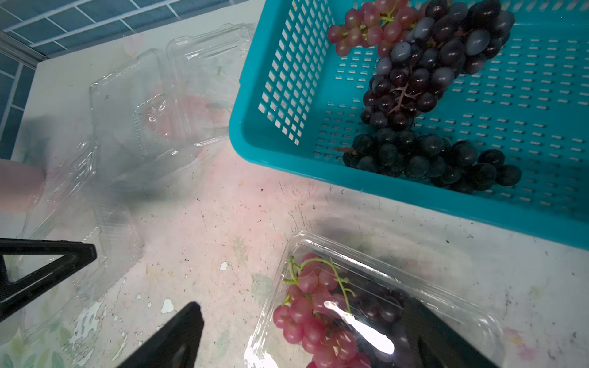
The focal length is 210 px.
(1) From which side should air be blown at the teal basket @ x=516, y=108 to move it away from the photo's middle, left or right?
Solution: Left.
(2) A puck slides from the teal basket @ x=516, y=108 horizontally toward the right border of the image. Will it go over the image's central vertical line?
Solution: No.
